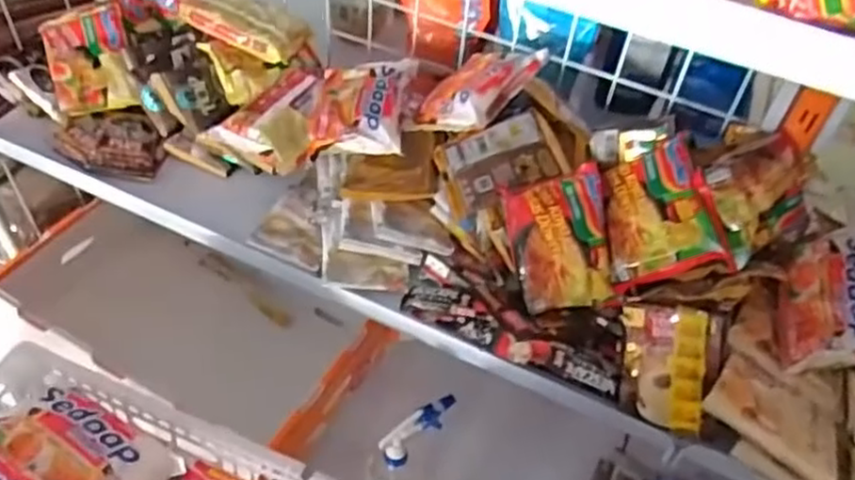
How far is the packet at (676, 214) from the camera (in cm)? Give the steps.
Endpoints: (658, 142), (688, 271)
True size ≈ 12.8 cm
Apparent size = √((688 − 658)² + (271 − 142)²) = 132 px
Focal length ≈ 720 px
Depth = focal length × true size ÷ apparent size = 720 × 12.8 ÷ 132 = 69.8 cm
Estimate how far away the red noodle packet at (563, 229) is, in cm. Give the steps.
Endpoints: (550, 179), (576, 307)
True size ≈ 12.6 cm
Apparent size = √((576 − 550)² + (307 − 179)²) = 131 px
Depth = focal length × true size ÷ apparent size = 720 × 12.6 ÷ 131 = 69.3 cm
